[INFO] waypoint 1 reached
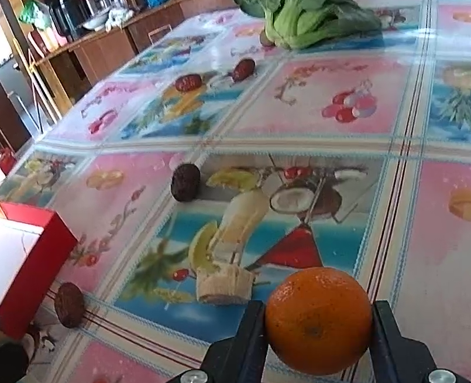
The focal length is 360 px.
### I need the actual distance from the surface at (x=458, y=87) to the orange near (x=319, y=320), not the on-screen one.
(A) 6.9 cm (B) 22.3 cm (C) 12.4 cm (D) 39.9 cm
B

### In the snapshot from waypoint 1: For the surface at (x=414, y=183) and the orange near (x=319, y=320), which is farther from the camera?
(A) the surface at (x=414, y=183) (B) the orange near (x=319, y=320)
A

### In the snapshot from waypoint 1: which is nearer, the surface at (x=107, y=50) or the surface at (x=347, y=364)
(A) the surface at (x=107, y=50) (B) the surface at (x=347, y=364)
B

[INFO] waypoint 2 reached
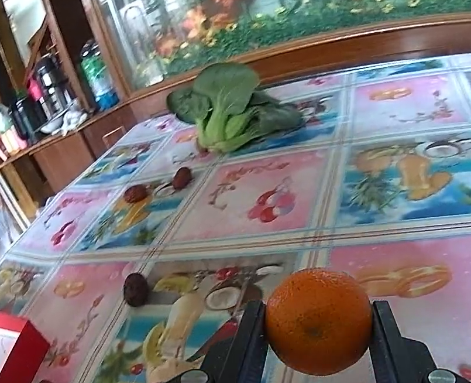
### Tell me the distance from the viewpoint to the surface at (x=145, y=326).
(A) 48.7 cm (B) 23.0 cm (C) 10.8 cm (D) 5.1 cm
B

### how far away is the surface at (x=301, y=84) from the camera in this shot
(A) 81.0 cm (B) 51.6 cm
B

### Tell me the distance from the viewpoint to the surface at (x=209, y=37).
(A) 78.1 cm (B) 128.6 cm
B

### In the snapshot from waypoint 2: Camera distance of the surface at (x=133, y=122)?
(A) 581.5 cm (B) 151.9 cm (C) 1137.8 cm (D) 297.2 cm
B

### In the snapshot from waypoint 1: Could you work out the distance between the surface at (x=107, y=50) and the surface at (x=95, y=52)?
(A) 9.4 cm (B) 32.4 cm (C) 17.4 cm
A

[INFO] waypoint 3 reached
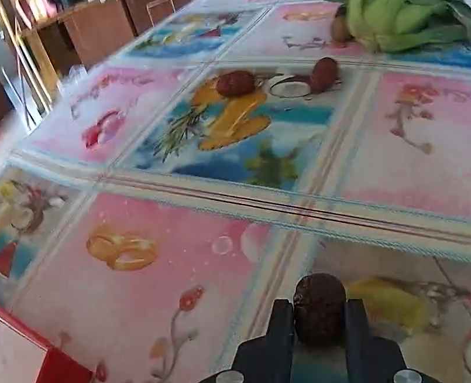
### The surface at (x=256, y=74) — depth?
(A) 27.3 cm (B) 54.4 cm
A

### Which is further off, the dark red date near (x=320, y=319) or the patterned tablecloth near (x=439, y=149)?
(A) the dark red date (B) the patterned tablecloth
B

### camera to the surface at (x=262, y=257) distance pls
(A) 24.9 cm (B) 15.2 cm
B

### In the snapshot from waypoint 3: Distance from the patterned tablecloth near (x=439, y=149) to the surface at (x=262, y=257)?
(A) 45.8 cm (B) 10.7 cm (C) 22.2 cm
B

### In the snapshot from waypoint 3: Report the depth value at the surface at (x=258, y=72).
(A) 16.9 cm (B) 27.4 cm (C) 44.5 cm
B

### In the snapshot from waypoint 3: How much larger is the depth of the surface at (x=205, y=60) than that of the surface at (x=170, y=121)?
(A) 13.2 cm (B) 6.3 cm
B

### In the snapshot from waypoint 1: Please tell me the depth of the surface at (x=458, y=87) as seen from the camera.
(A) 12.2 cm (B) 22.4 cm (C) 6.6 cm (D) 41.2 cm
B

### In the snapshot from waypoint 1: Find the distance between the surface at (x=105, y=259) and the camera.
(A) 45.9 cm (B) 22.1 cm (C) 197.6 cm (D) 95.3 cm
B

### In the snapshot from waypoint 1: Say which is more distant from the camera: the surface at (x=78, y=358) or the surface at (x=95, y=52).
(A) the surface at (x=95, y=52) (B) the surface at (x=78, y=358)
A

